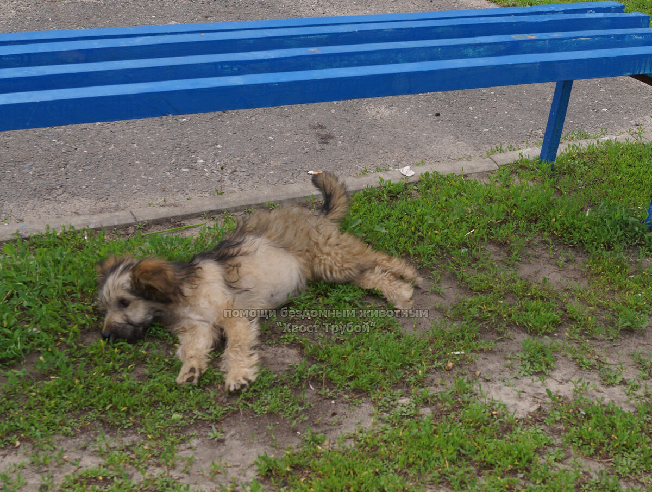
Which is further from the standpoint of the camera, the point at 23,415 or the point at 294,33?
the point at 294,33

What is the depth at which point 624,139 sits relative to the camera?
6.16 metres

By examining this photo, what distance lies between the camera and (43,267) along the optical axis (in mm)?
3832

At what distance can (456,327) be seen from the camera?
11.9 feet

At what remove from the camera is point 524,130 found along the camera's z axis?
6398 mm

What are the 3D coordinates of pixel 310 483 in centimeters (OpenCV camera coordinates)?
(-7, 106, 265)

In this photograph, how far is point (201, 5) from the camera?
28.9ft

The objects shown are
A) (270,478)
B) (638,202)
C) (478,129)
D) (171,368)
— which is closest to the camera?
(270,478)

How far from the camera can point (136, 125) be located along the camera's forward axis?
241 inches

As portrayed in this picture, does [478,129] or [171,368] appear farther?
[478,129]

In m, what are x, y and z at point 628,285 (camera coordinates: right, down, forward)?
(2.03, 0.27, 3.99)

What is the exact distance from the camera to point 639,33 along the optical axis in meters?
4.25

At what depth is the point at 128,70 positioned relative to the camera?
3.19m

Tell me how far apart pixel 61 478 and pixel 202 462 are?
24.4 inches

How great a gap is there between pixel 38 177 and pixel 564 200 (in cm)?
444

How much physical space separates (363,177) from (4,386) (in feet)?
10.7

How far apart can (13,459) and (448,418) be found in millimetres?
2082

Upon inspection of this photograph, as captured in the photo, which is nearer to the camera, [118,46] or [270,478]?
[270,478]

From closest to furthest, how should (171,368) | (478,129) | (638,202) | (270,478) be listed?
1. (270,478)
2. (171,368)
3. (638,202)
4. (478,129)

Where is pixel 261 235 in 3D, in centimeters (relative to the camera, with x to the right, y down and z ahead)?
(-42, -7, 386)

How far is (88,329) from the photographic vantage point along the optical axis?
11.6 ft

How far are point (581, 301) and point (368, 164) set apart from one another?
2437 millimetres

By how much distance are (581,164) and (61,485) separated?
4.92 m
